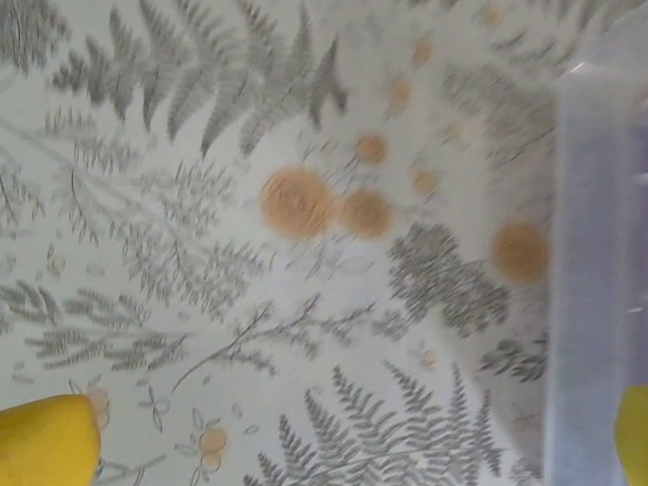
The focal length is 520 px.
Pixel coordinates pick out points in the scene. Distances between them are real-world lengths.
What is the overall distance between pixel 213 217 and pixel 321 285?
0.068 m

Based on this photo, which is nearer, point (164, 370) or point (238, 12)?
point (164, 370)

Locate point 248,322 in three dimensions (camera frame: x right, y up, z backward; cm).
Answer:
(-3.9, -4.1, -27.2)

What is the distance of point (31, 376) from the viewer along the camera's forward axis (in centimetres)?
24.2

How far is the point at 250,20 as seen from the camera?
0.966 ft

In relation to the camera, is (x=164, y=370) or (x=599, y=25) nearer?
(x=164, y=370)

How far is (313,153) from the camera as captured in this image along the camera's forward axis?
0.295m

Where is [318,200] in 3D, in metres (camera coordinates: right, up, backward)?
(-0.003, 0.024, -0.292)

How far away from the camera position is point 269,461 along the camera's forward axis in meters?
0.266

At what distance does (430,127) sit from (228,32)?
132mm

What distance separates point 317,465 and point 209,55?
0.227 meters

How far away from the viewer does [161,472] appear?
0.826ft

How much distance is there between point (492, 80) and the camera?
0.337 metres

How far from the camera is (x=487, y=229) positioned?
1.050 ft

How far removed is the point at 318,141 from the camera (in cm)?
29.7

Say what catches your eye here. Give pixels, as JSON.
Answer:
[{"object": "lid", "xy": [595, 306]}]

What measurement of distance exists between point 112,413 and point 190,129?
146mm
